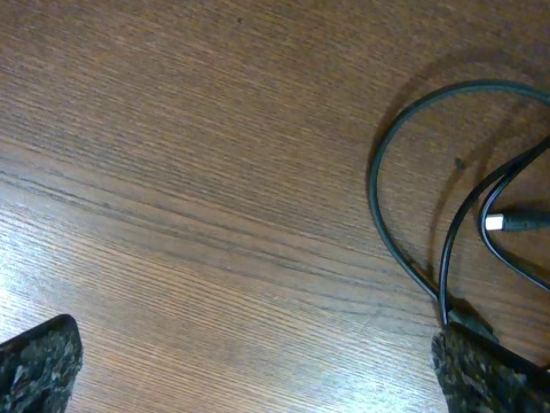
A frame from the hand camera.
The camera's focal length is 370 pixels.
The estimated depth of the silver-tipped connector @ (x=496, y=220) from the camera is 0.176 meters.
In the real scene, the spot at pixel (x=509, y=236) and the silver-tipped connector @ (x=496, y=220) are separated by 0.012 meters, point to point.
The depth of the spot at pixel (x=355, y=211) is 0.176 meters.
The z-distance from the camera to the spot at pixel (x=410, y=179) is 0.172 meters.
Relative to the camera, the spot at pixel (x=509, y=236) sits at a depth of 0.179 meters.
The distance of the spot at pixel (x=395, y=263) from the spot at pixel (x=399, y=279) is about 0.009 meters.
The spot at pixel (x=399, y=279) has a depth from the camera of 0.184 meters.
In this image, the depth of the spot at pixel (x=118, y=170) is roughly 0.171 meters.
